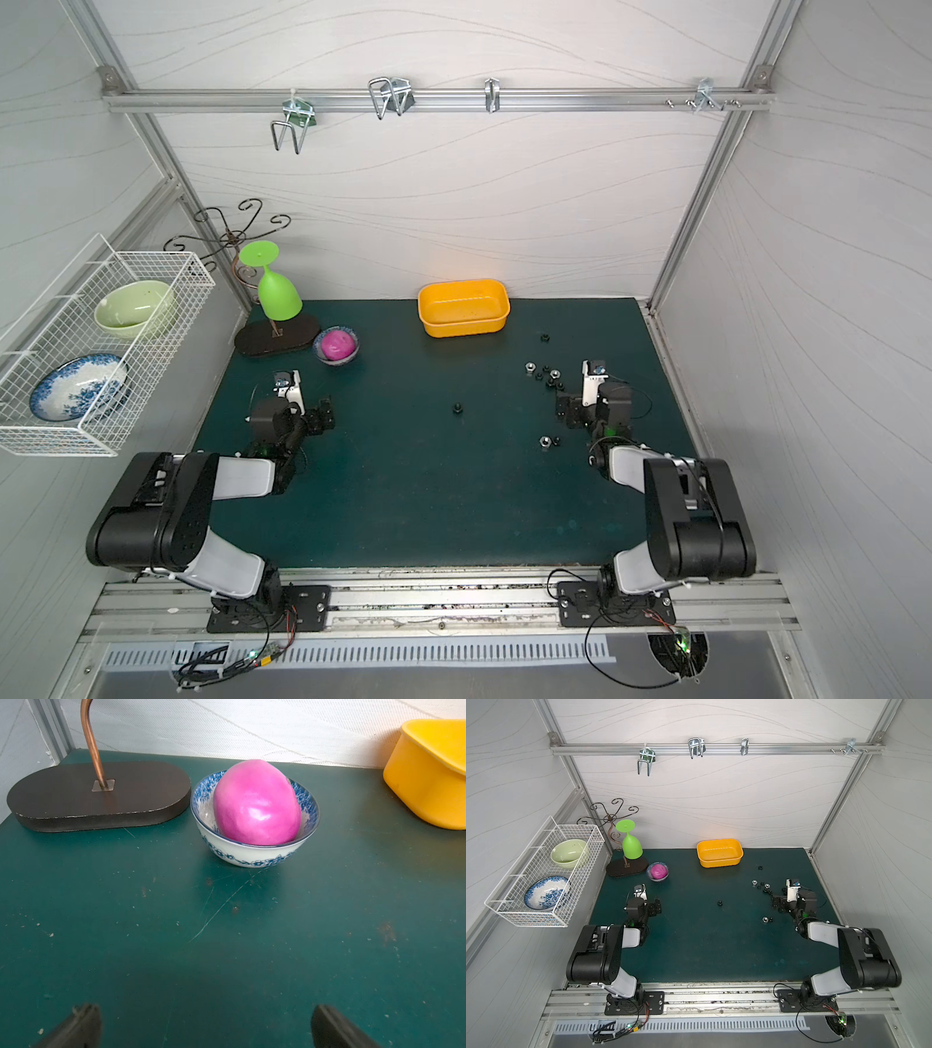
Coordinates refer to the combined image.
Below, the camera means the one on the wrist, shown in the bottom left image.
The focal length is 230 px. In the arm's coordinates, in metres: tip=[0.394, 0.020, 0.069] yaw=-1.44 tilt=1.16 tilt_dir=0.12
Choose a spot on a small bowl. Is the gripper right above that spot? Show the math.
Small bowl: pixel (250, 856)
Spot straight below the gripper: (204, 1041)
Error right in the picture ≈ 0.036 m
Error up in the picture ≈ 0.114 m
Picture right, in the arm's axes = (cos(yaw), sin(yaw)) = (cos(-1.44), sin(-1.44)) = (0.130, -0.991)
Picture up, in the arm's axes = (-sin(yaw), cos(yaw)) = (0.991, 0.130)
Move = error right · picture right + error up · picture up = 0.036 · (0.130, -0.991) + 0.114 · (0.991, 0.130) = (0.118, -0.021) m
Goal = tip + move = (0.394, 0.020) + (0.118, -0.021) = (0.512, -0.001) m
Distance to move = √(0.118² + (-0.021)²) = 0.120 m
Lined up (within 0.02 m)? 0.120 ≥ 0.02, so no
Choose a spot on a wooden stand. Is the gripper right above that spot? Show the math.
Wooden stand: pixel (97, 797)
Spot straight below the gripper: (204, 1041)
Error right in the picture ≈ -0.127 m
Error up in the picture ≈ 0.229 m
Picture right, in the arm's axes = (cos(yaw), sin(yaw)) = (cos(-1.44), sin(-1.44)) = (0.130, -0.991)
Picture up, in the arm's axes = (-sin(yaw), cos(yaw)) = (0.991, 0.130)
Move = error right · picture right + error up · picture up = -0.127 · (0.130, -0.991) + 0.229 · (0.991, 0.130) = (0.210, 0.156) m
Goal = tip + move = (0.394, 0.020) + (0.210, 0.156) = (0.604, 0.176) m
Distance to move = √(0.210² + 0.156²) = 0.262 m
Lined up (within 0.02 m)? 0.262 ≥ 0.02, so no
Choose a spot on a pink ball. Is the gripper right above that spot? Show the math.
Pink ball: pixel (254, 803)
Spot straight below the gripper: (204, 1041)
Error right in the picture ≈ 0.036 m
Error up in the picture ≈ 0.136 m
Picture right, in the arm's axes = (cos(yaw), sin(yaw)) = (cos(-1.44), sin(-1.44)) = (0.130, -0.991)
Picture up, in the arm's axes = (-sin(yaw), cos(yaw)) = (0.991, 0.130)
Move = error right · picture right + error up · picture up = 0.036 · (0.130, -0.991) + 0.136 · (0.991, 0.130) = (0.139, -0.018) m
Goal = tip + move = (0.394, 0.020) + (0.139, -0.018) = (0.533, 0.002) m
Distance to move = √(0.139² + (-0.018)²) = 0.140 m
Lined up (within 0.02 m)? 0.140 ≥ 0.02, so no
